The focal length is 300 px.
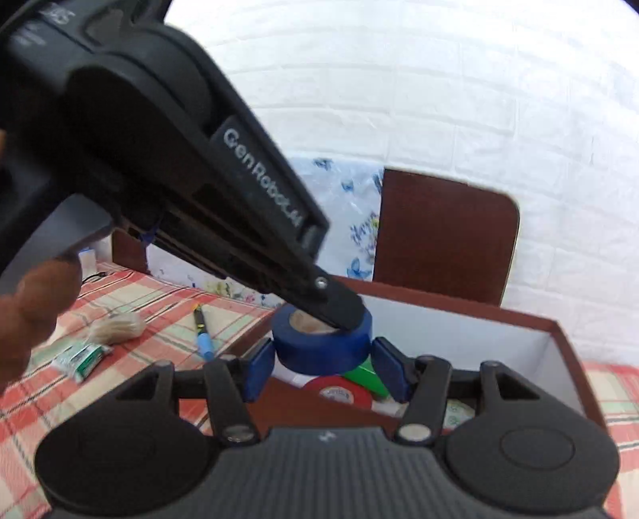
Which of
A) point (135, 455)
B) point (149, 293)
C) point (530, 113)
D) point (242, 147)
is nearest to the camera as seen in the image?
point (135, 455)

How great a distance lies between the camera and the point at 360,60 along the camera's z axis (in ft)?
1.280

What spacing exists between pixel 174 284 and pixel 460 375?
0.562 meters

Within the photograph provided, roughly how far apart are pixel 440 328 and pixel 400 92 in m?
0.338

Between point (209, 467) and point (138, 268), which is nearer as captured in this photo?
point (209, 467)

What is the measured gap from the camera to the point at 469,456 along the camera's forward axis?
0.043m

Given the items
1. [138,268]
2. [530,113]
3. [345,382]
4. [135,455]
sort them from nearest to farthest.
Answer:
[135,455] < [345,382] < [530,113] < [138,268]

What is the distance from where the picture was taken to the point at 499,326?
27.2 centimetres

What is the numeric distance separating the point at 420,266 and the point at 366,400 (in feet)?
0.727

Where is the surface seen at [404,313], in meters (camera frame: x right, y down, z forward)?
(0.093, 0.059, 0.314)

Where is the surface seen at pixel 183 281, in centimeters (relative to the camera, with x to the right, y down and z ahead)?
(-27.3, 4.2, 55.2)

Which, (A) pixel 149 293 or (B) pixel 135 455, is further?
(A) pixel 149 293

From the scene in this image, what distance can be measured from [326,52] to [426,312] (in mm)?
421

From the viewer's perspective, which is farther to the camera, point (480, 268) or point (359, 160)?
point (359, 160)

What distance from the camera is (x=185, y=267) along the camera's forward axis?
1.776 feet

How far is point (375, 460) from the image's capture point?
0.046 m

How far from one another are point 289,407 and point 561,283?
1.502 ft

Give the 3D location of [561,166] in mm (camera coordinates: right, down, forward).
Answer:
(371, -151, 331)

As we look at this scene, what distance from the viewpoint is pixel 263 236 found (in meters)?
0.094

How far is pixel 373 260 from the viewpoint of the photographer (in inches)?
17.02

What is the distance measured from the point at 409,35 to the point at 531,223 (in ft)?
1.147

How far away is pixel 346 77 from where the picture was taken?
0.404 metres

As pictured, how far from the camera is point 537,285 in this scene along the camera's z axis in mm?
381
